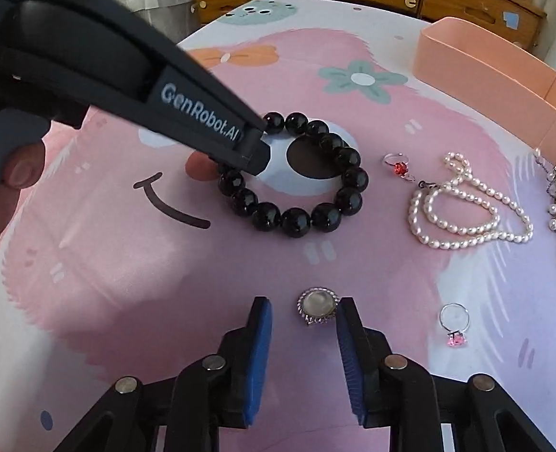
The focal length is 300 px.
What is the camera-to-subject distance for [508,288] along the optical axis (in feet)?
0.416

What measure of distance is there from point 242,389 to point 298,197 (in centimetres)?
11.9

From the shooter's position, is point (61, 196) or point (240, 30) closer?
point (61, 196)

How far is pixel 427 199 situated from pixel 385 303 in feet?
0.229

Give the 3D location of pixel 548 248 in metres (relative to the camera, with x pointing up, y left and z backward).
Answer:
(-0.013, -0.179, -0.135)

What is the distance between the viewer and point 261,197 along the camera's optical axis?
0.171 meters

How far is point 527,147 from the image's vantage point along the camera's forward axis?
0.182 meters

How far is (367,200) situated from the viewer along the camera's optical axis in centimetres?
16.3

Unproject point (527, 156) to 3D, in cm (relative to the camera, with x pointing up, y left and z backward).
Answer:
(6.1, -20.6, -17.6)

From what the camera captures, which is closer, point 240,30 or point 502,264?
point 502,264

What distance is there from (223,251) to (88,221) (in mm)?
107

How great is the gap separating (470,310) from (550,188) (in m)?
0.140

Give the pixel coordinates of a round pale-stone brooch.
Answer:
[317,307]

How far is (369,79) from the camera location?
22.9 cm

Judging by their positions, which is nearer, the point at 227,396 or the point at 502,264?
the point at 227,396

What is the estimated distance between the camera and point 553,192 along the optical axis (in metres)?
0.154

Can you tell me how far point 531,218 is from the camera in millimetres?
148

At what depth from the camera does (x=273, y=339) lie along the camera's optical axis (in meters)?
0.130

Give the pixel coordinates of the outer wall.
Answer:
(495, 79)
